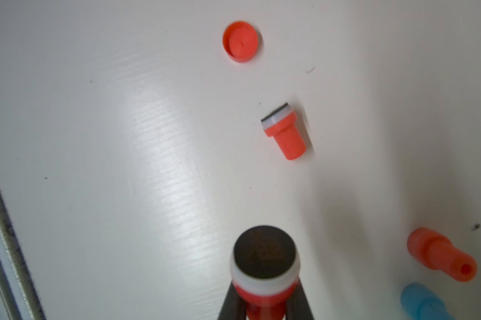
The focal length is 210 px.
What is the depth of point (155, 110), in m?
0.16
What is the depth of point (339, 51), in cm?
15.9
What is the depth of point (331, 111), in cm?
16.2
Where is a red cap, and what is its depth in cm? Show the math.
Location: (240, 37)
Opposite edges: (222, 41), (258, 41)
Span in pixels = 258 − 222 = 36 px
True span ≈ 2.6 cm
Depth = focal length × true span / span in pixels = 210 × 2.6 / 36 = 15.2 cm
